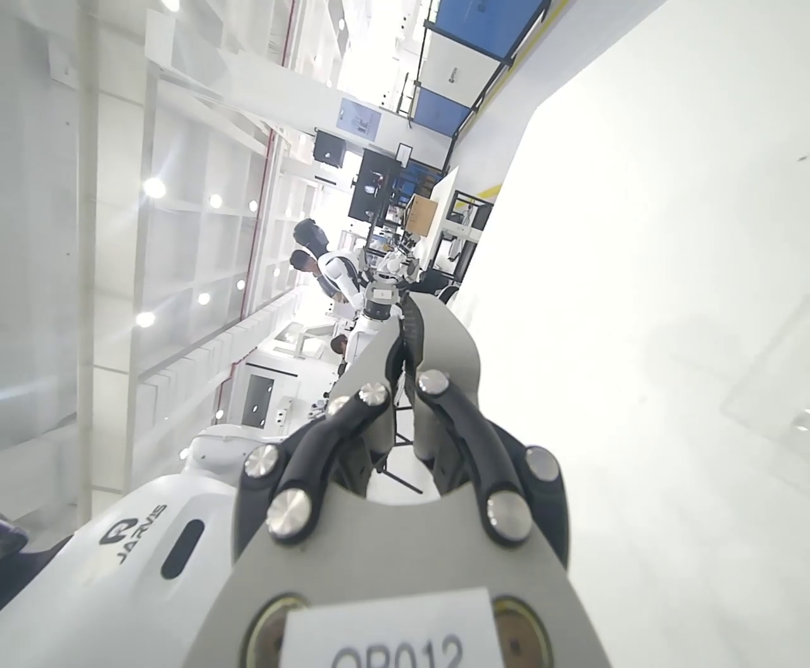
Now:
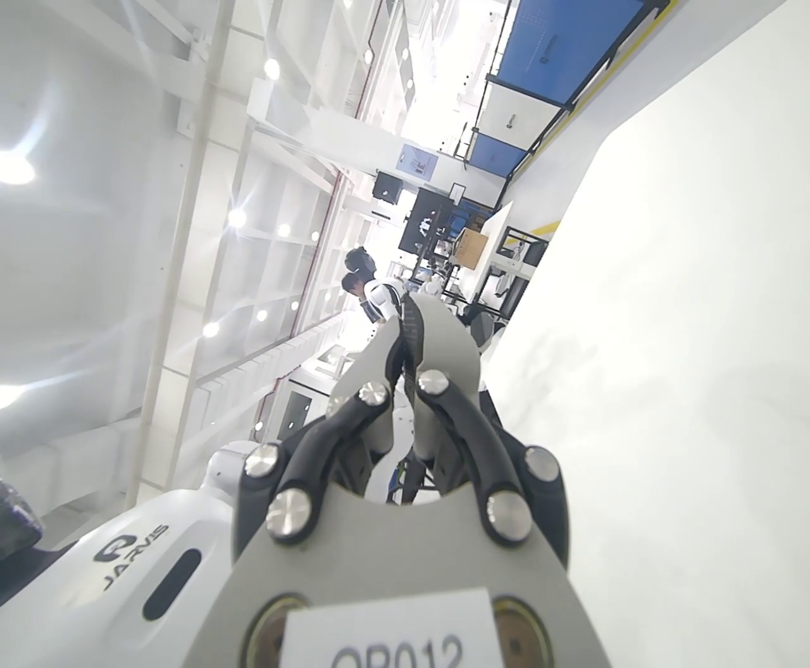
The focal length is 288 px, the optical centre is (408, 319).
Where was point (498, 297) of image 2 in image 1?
[452, 261]
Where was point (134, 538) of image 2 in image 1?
[135, 519]
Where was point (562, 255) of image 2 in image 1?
[503, 220]
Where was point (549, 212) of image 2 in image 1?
[493, 174]
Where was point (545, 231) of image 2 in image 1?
[491, 194]
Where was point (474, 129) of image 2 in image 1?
[417, 82]
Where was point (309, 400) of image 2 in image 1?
[271, 381]
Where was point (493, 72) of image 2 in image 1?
[432, 18]
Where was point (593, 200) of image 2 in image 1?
[528, 168]
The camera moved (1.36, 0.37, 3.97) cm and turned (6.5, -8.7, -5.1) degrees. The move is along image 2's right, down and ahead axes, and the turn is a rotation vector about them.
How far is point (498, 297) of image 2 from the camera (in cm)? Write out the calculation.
Same point in image 1: (452, 261)
Lens distortion: small
Without the rotation = (452, 261) rotated by (-6.5, 8.7, 5.1) degrees = (501, 299)
Shift in x = 501 − 498 = 3 px, too small to triangulate
Depth ≈ 263.9 cm
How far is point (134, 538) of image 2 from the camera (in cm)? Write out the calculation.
Same point in image 1: (135, 519)
Lens distortion: too large to triangulate
Depth ≈ 32.9 cm
